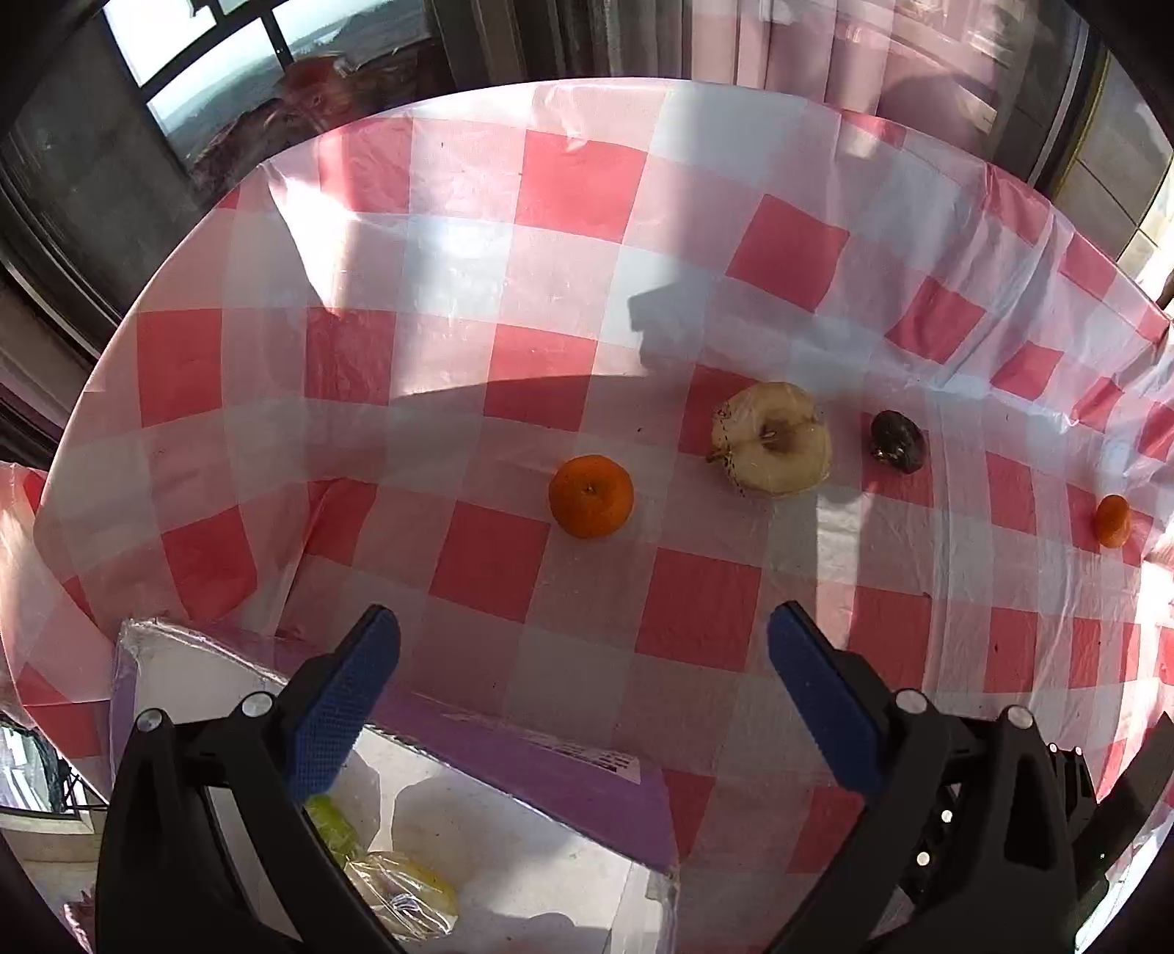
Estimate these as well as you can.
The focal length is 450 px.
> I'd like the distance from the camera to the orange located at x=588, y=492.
0.212 m.
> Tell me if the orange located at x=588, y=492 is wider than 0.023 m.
Yes.
